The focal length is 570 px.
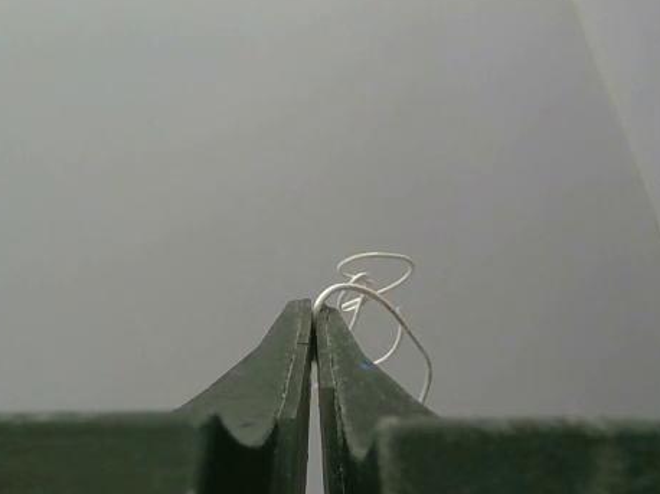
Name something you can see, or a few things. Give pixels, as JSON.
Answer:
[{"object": "single white wire", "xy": [375, 278]}]

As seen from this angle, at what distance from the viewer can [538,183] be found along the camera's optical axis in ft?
2.12

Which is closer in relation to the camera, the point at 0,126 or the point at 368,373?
the point at 368,373

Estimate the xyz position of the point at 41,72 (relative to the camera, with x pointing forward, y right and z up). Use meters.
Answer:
(0.477, -0.248, 0.150)

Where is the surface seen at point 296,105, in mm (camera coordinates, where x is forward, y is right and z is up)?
(552, -33, 138)

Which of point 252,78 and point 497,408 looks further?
point 497,408

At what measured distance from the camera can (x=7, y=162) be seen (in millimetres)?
463

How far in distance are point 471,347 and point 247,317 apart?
0.24 meters

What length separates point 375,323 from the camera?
0.56m

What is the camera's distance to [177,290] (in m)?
0.50

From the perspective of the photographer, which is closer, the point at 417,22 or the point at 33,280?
the point at 33,280

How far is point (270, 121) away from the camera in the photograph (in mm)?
541

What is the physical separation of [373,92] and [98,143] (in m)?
0.27

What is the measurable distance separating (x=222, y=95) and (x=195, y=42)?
2.18 inches

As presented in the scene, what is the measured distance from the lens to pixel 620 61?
0.66 metres

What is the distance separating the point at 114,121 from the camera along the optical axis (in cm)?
49.4

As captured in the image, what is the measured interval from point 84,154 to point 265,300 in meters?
0.20

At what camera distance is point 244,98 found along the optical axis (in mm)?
535
